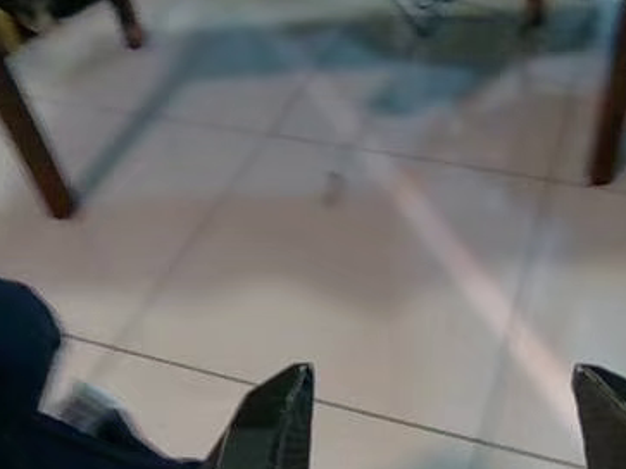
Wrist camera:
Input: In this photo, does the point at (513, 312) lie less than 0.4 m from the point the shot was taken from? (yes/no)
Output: No
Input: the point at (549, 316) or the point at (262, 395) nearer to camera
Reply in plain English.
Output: In this photo, of the point at (549, 316) and the point at (262, 395), the one closer to the camera is the point at (262, 395).
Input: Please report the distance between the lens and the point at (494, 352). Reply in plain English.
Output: The distance between the lens and the point at (494, 352) is 0.963 m.
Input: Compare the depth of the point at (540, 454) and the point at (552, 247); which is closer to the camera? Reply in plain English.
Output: Of the point at (540, 454) and the point at (552, 247), the camera is closer to the point at (540, 454).
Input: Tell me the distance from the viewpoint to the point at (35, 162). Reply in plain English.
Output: In camera coordinates, the point at (35, 162) has a depth of 1.238 m.
